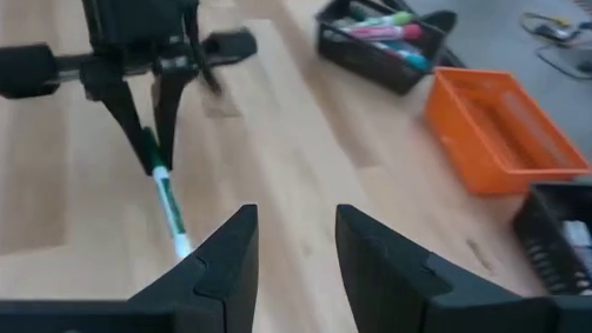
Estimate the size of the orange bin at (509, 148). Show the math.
True size ~ 15.2 cm
Edges: (435, 70), (533, 181)
Size in the image = sqrt((533 - 435)**2 + (181 - 70)**2) = 148 px
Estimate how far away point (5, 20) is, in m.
0.426
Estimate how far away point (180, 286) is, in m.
0.062
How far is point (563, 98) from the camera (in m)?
2.298
